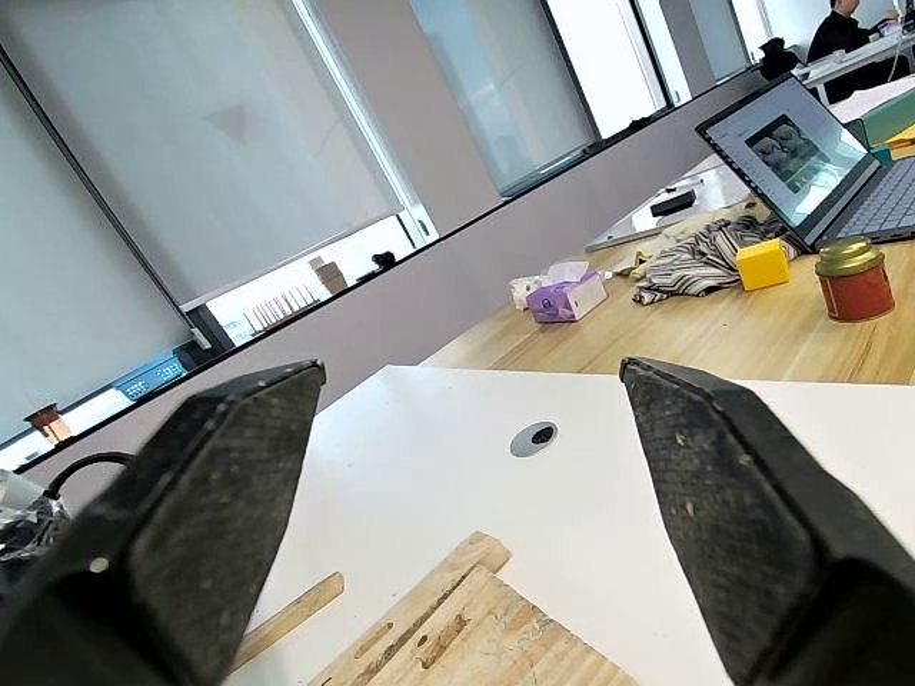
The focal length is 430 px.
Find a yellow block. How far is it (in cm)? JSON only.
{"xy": [761, 263], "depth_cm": 54.6}
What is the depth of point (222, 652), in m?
0.065
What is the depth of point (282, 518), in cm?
8.1
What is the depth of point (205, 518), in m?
0.062
